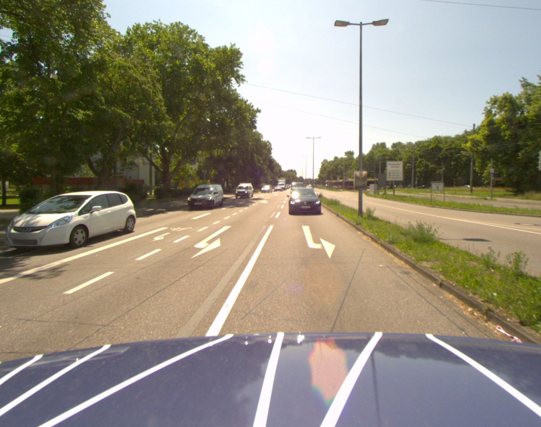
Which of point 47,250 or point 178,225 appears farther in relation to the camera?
point 178,225

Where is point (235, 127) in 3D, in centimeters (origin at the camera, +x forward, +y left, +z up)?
(4036, 493, 1223)

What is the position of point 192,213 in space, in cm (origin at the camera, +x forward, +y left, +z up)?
(1901, 506, 8)

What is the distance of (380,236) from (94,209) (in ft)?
29.1

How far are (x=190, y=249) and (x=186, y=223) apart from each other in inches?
234

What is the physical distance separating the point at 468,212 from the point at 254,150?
168 ft

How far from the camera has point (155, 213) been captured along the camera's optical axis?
18.0 meters

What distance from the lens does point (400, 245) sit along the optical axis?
288 inches

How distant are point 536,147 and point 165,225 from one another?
40.0 m

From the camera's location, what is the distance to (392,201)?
29.4 metres

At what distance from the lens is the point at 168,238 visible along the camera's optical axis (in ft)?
32.6

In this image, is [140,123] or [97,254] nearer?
[97,254]

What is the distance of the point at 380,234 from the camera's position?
28.7 feet

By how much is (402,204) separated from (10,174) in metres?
32.9

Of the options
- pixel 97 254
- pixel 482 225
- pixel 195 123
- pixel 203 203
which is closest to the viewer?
pixel 97 254

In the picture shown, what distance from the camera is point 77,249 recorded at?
800 cm

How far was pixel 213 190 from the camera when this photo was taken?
2157cm

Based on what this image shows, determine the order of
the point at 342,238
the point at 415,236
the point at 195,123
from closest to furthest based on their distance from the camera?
1. the point at 415,236
2. the point at 342,238
3. the point at 195,123

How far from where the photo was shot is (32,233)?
745cm

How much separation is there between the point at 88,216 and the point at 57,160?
31.8ft

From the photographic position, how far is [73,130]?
16.1 m

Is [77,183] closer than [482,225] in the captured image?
No

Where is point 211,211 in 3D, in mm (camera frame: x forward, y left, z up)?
(19461, 3942, 174)
